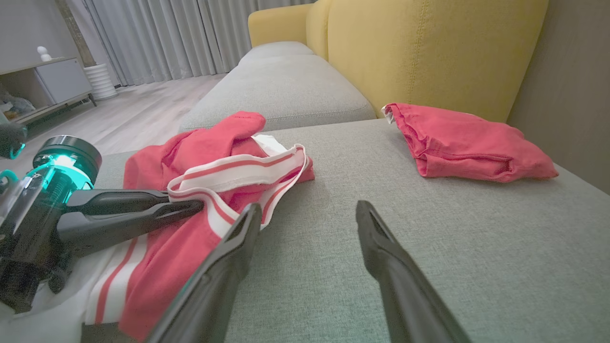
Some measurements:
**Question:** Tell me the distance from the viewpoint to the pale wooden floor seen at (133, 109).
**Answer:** roughly 2176 millimeters

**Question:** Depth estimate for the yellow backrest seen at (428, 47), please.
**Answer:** roughly 496 millimeters

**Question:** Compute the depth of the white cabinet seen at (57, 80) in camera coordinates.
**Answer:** roughly 2013 millimeters

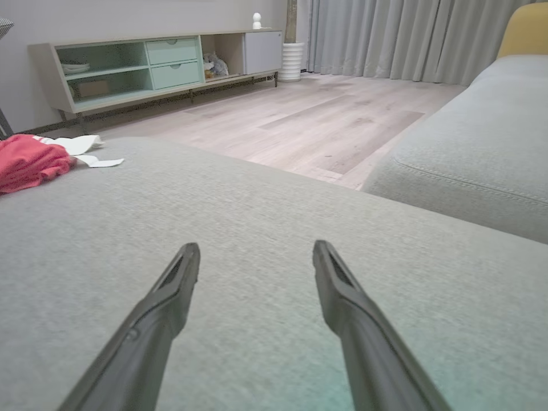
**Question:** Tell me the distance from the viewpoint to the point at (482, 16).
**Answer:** roughly 2692 millimeters

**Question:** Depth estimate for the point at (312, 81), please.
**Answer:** roughly 3183 millimeters

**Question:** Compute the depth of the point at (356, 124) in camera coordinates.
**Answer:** roughly 1828 millimeters

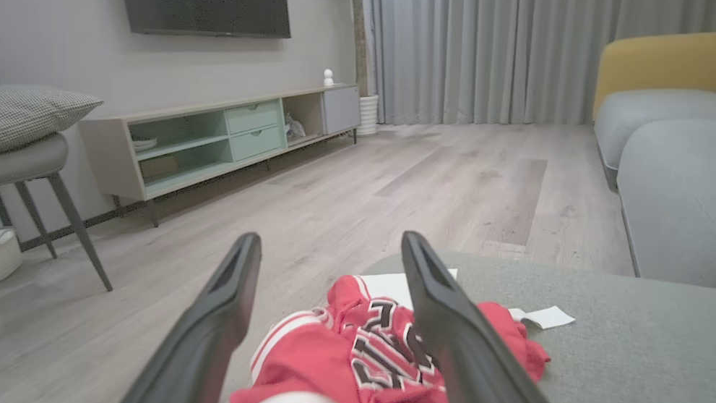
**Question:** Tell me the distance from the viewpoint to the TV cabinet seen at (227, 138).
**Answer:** roughly 1918 millimeters

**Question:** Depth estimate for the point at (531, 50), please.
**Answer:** roughly 3287 millimeters

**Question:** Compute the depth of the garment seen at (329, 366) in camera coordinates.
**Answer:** roughly 234 millimeters

